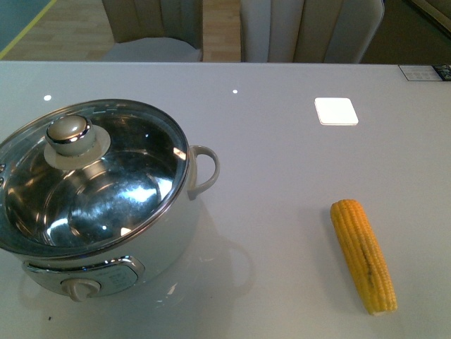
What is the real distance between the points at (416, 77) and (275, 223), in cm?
59.5
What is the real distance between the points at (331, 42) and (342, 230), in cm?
94.2
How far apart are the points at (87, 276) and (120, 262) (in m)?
0.04
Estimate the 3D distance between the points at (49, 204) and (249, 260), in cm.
30.4
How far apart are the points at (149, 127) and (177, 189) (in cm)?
13.4
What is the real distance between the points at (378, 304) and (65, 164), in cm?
40.4
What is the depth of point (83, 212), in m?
0.39
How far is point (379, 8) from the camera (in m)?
0.95
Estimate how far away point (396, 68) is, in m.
0.82
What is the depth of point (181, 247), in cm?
38.4
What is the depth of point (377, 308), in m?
0.34
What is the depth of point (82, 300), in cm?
29.1
